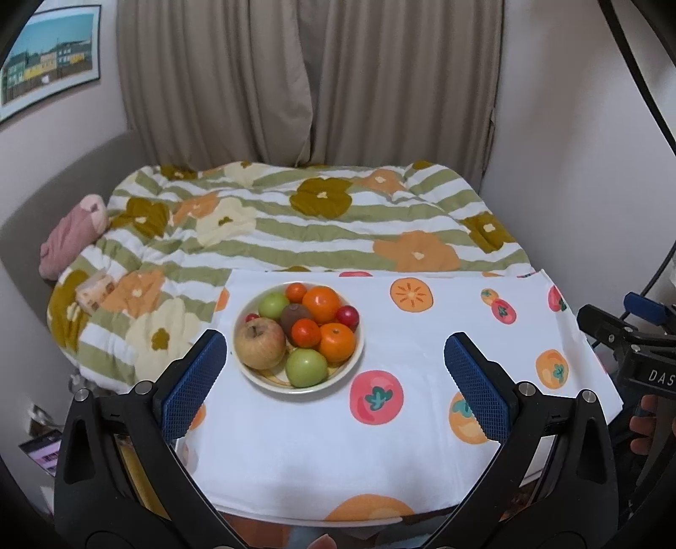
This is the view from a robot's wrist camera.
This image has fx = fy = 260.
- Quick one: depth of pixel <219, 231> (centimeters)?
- 88.9 cm
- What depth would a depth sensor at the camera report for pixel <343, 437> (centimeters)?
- 27.7 cm
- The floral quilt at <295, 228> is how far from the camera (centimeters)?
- 91.3 cm
